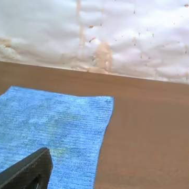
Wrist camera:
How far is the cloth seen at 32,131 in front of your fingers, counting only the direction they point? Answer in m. 0.186
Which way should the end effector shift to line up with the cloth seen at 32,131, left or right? left
